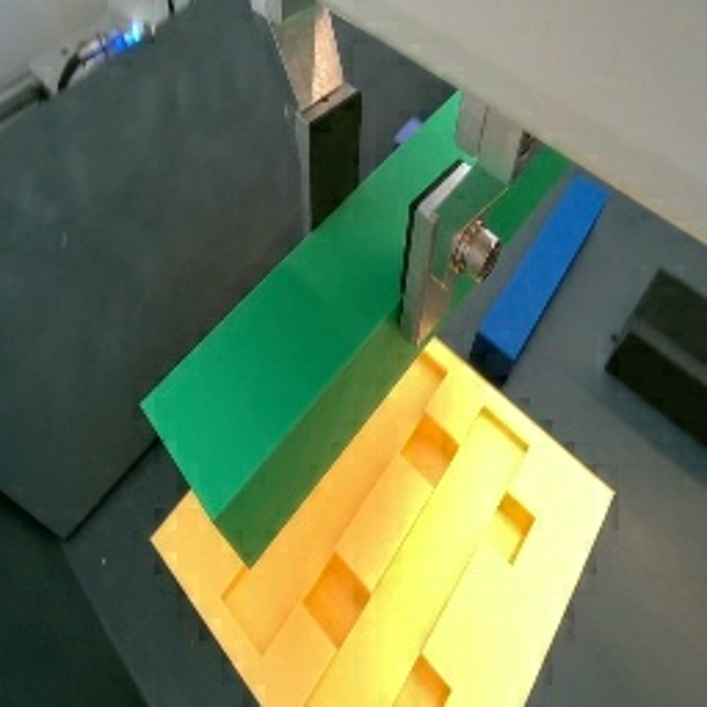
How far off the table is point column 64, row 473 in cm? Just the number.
3.1

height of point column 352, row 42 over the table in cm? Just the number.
9.3

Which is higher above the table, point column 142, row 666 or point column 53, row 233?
point column 53, row 233

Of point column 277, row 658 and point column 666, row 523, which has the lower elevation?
point column 666, row 523

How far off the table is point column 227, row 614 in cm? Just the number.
5.3

